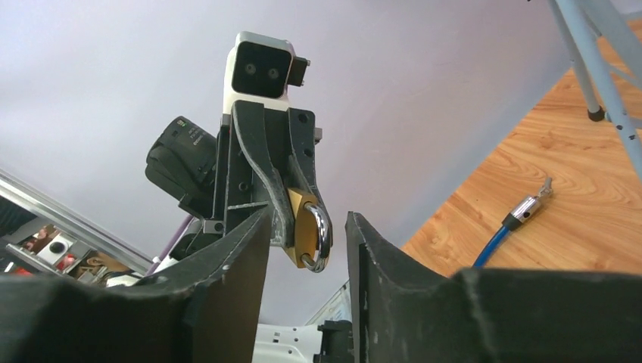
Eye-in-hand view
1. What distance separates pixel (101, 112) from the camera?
Roughly 63.4 centimetres.
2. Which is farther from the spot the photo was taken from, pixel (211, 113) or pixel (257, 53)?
Farther: pixel (211, 113)
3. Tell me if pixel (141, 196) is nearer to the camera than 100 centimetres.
Yes
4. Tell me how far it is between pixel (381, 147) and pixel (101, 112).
Around 57.4 centimetres.
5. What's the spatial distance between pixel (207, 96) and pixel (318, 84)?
roughly 22.1 centimetres
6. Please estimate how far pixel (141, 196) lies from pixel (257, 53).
I get 57.5 centimetres.
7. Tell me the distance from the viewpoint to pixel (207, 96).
That's 64.3 centimetres.
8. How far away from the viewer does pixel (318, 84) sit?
Close to 65.5 centimetres.
